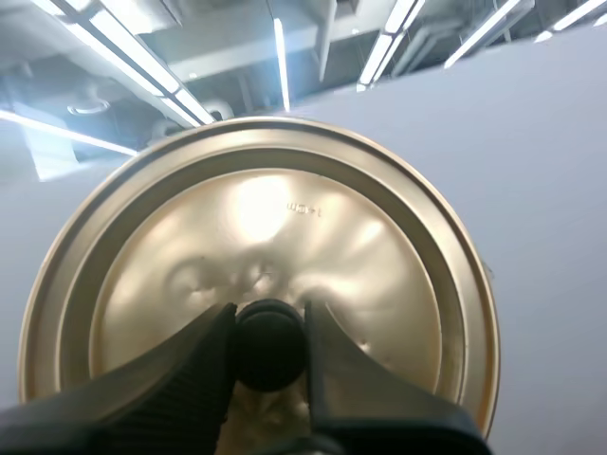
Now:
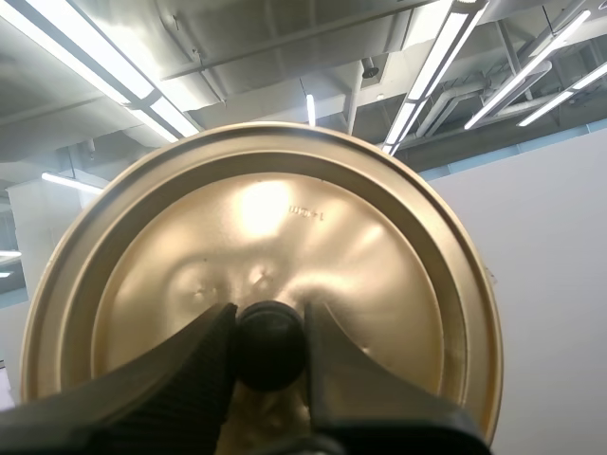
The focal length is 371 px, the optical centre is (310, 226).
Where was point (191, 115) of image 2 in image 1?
[144, 39]
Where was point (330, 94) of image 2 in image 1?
[301, 24]
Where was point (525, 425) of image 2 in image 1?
[502, 358]
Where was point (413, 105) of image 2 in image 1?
[388, 39]
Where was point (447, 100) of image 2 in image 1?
[424, 37]
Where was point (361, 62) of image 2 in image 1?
out of view
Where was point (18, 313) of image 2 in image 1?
out of view
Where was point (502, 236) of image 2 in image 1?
[492, 146]
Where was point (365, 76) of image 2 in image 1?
[339, 2]
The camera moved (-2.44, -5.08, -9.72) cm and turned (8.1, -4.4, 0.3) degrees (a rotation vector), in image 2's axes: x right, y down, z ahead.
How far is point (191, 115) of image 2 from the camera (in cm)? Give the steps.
Match in image 1: (144, 39)
Lens distortion: small
Without the rotation = (144, 39) rotated by (-8.1, 4.4, -0.3) degrees = (185, 106)
Disparity in y = 106 − 115 = -9 px, too small to triangulate
Depth by eye ≈ 383.4 cm
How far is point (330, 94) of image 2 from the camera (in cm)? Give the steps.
Match in image 1: (301, 24)
Lens distortion: small
Without the rotation = (301, 24) rotated by (-8.1, 4.4, -0.3) degrees = (328, 87)
Disparity in y = 87 − 94 = -7 px, too small to triangulate
Depth by eye ≈ 416.2 cm
